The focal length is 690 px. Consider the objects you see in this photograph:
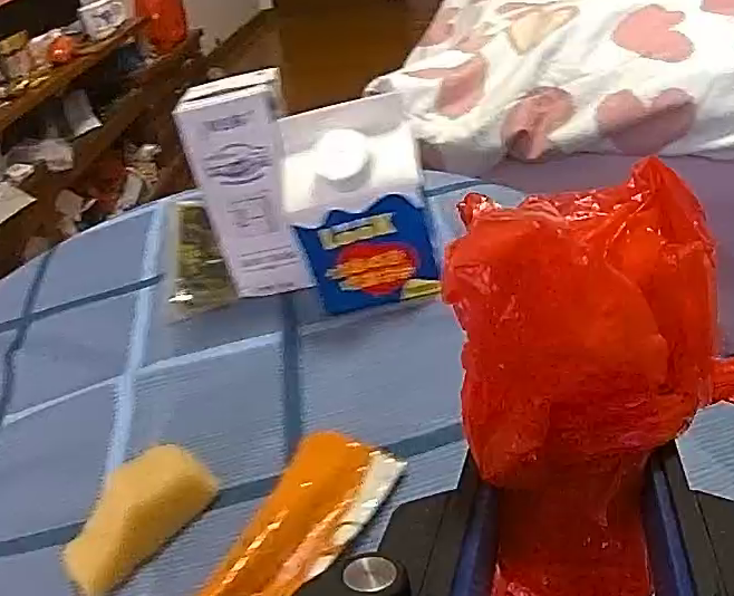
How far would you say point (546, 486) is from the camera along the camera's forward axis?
3.79 inches

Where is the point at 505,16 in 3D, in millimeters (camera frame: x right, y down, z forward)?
(203, -448, 1017)

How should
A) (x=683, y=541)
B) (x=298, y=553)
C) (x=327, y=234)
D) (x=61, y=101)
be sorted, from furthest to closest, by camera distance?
1. (x=61, y=101)
2. (x=327, y=234)
3. (x=298, y=553)
4. (x=683, y=541)

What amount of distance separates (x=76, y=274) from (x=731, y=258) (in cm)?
74.7

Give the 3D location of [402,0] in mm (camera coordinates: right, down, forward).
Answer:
(127, -1651, 3625)

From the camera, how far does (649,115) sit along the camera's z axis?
72.4cm

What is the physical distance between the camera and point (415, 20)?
131.30 inches

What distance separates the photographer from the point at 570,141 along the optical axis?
2.502ft

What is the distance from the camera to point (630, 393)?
88 millimetres

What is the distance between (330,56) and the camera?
10.200ft

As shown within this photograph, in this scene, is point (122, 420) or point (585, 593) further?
point (122, 420)

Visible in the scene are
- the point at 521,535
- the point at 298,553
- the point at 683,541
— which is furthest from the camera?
the point at 298,553

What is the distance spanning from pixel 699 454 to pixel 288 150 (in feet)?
0.83

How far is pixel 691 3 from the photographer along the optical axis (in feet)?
2.69

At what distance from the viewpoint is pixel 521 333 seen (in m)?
0.09

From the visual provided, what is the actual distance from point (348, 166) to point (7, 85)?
1.51 metres

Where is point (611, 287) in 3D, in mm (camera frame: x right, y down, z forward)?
(32, -1, 87)

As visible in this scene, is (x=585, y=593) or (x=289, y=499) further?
(x=289, y=499)

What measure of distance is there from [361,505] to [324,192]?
0.16 metres

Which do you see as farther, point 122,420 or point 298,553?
point 122,420

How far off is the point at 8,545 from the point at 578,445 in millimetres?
337

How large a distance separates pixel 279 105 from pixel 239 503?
0.21m

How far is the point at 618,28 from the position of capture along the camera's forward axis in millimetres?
777
